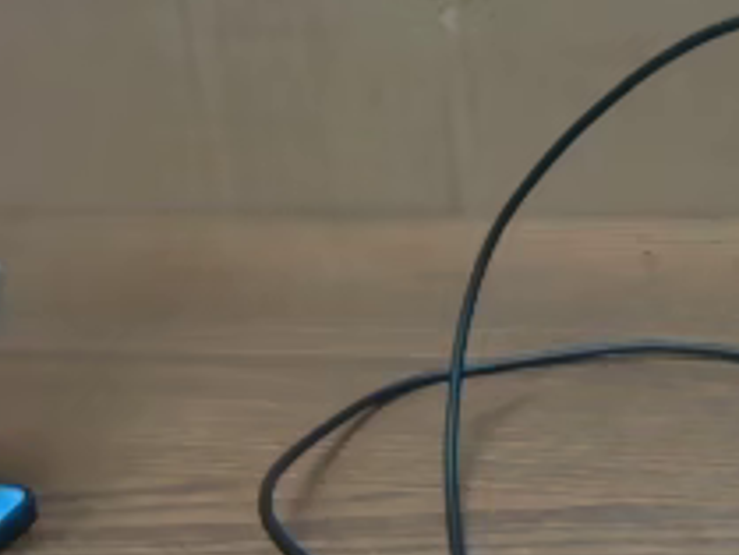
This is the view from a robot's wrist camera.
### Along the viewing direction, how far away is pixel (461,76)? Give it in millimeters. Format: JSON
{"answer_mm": 625}

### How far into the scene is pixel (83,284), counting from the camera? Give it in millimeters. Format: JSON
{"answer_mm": 636}

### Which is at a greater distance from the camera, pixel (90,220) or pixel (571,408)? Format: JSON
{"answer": "pixel (90,220)"}

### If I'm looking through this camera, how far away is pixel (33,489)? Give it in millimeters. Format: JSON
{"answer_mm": 469}

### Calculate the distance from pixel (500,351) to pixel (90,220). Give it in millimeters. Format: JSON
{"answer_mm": 310}

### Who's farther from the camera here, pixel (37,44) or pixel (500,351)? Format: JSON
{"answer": "pixel (37,44)"}

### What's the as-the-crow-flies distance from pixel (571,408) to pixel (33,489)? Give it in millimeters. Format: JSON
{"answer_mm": 208}

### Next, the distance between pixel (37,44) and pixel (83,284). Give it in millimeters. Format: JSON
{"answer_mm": 156}

